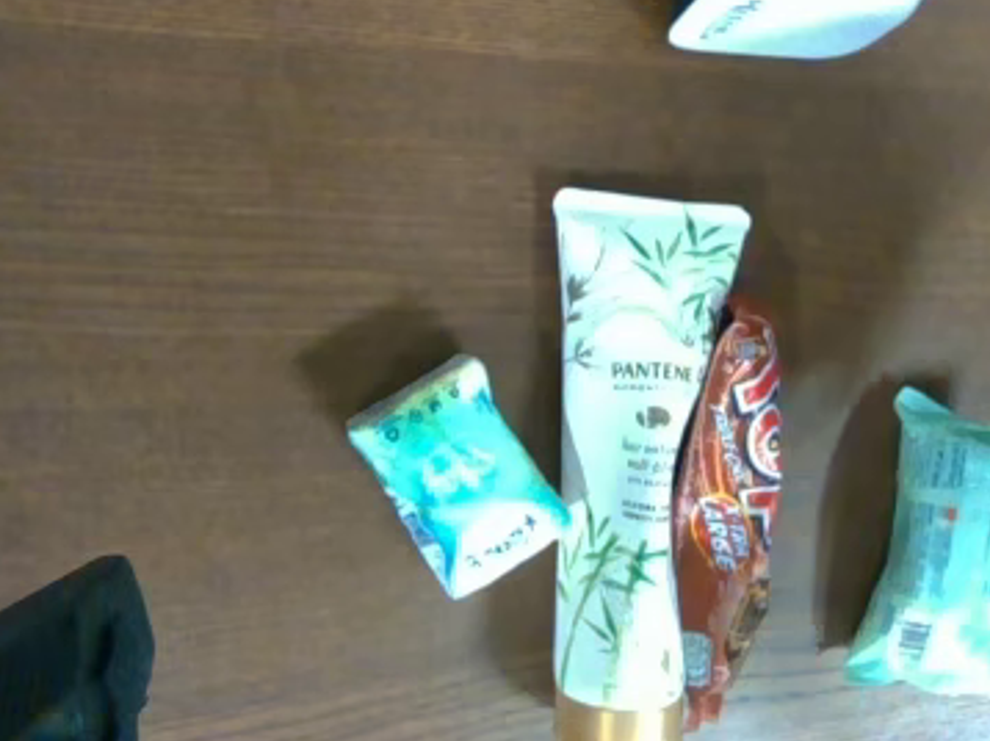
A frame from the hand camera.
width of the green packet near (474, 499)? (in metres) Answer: approximately 0.050 metres
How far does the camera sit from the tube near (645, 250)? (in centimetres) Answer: approximately 34.0 centimetres
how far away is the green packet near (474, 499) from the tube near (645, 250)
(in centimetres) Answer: approximately 11.0 centimetres
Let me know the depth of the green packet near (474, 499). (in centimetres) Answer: approximately 31.0 centimetres
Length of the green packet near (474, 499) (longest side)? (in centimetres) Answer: approximately 7.3 centimetres
